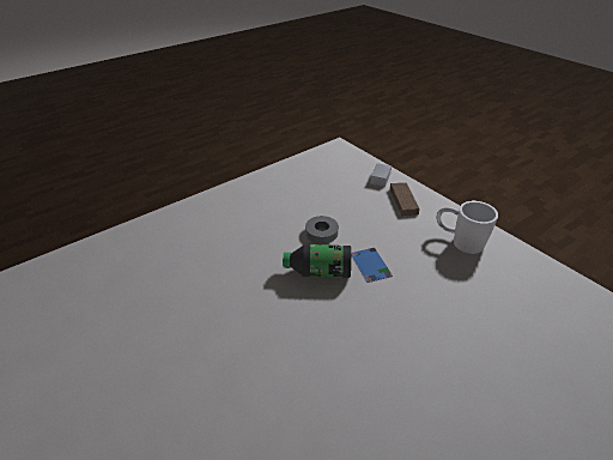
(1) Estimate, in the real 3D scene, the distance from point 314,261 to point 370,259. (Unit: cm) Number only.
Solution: 13.6
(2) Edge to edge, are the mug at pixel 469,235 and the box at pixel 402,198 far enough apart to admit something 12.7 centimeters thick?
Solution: No.
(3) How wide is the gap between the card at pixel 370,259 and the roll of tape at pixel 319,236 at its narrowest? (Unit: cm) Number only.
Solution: 5.0
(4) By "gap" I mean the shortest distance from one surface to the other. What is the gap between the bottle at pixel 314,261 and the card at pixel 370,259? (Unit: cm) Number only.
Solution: 1.7
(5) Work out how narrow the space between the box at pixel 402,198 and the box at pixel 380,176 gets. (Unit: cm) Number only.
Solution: 1.3
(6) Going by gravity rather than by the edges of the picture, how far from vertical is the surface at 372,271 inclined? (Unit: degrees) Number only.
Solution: 90
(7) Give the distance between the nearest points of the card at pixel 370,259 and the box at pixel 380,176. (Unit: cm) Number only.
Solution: 22.5
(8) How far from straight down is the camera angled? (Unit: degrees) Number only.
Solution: 50
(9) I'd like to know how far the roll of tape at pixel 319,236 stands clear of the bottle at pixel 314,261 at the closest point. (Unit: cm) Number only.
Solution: 5.3
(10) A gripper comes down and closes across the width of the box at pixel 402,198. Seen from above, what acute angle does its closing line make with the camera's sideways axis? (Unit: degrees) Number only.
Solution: 5
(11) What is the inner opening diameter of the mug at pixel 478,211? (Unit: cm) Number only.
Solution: 6.3
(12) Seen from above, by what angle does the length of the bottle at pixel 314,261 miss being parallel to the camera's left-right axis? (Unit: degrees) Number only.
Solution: 3
